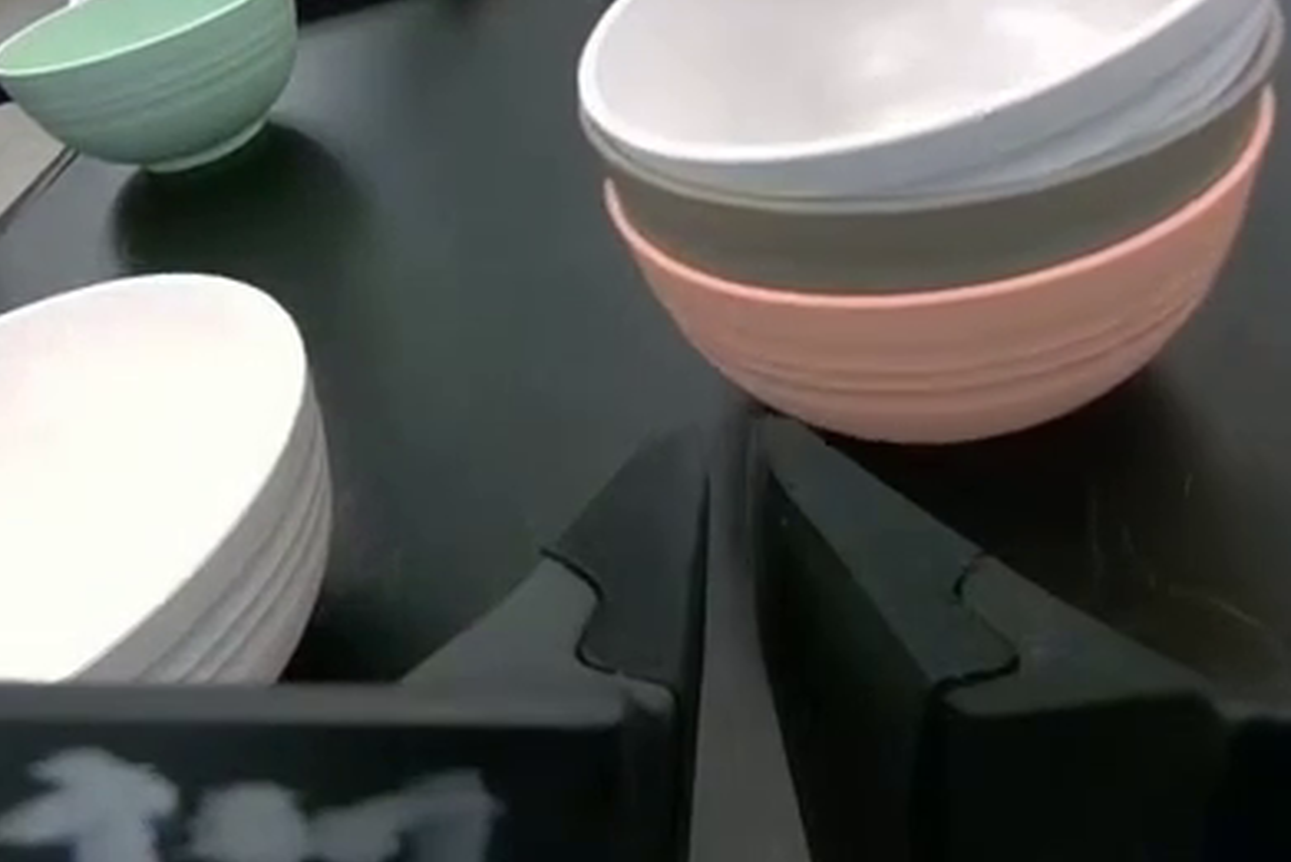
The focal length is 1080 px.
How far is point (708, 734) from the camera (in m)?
0.223
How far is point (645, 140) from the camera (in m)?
0.205
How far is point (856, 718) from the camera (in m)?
0.072
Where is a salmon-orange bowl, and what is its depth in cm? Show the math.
Position in the image: (962, 361)
Opposite edges: (683, 327), (1226, 252)
Size in the image = sqrt((1226 - 683)^2 + (327 - 252)^2) = 548 px
Real size: about 10.5 cm
Distance from the camera = focal length * real size / size in the image = 1080 * 10.5 / 548 = 20.7 cm
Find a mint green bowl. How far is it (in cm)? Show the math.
Position in the image: (146, 74)
Opposite edges: (32, 116), (295, 29)
Size in the image = sqrt((295 - 32)^2 + (116 - 29)^2) = 277 px
Real size: about 12.7 cm
Distance from the camera = focal length * real size / size in the image = 1080 * 12.7 / 277 = 49.5 cm
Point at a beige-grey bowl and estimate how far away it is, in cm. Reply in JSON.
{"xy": [846, 246], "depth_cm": 18.8}
